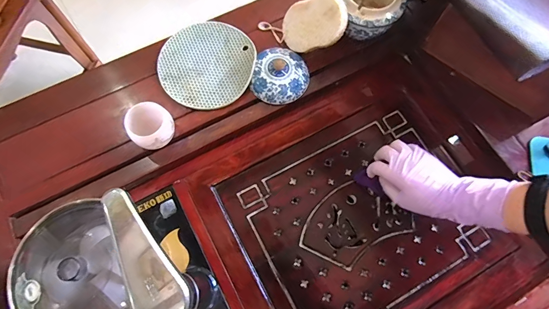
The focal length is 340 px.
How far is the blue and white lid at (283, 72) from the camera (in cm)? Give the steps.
Edge pixels: (251, 77), (310, 76)
Actual size ≈ 9.3 cm
Apparent size = √((310 - 251)² + (77 - 76)²) = 59 px
Depth = focal length · actual size / apparent size = 340 · 9.3 / 59 = 53.6 cm
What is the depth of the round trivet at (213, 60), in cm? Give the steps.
Edge pixels: (156, 65), (255, 65)
Actual size ≈ 16.4 cm
Apparent size = 255 - 156 = 99 px
Depth = focal length · actual size / apparent size = 340 · 16.4 / 99 = 56.3 cm
